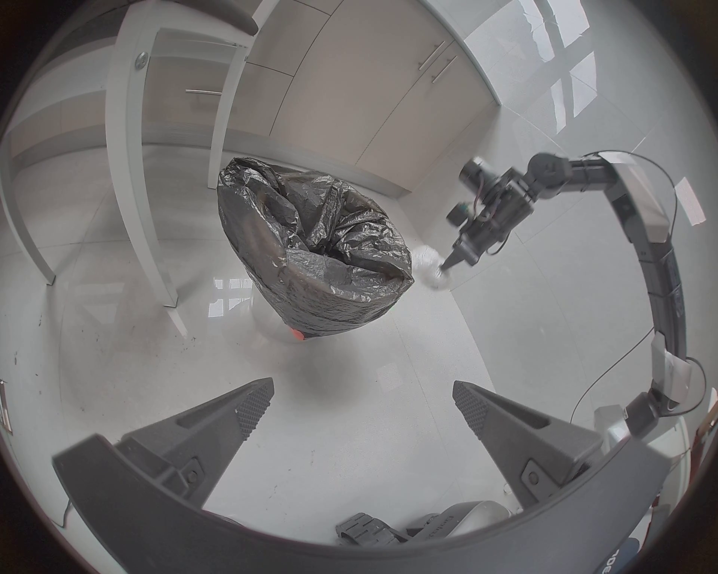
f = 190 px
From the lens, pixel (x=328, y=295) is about 18.2 cm away.
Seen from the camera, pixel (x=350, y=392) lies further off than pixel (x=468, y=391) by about 31.1 cm.
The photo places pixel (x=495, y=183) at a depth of 23.9 cm.
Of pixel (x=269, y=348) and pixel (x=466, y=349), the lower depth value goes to pixel (x=269, y=348).
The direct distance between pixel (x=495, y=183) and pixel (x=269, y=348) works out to 48.6 cm.
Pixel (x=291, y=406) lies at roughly 30.7 cm from the camera.
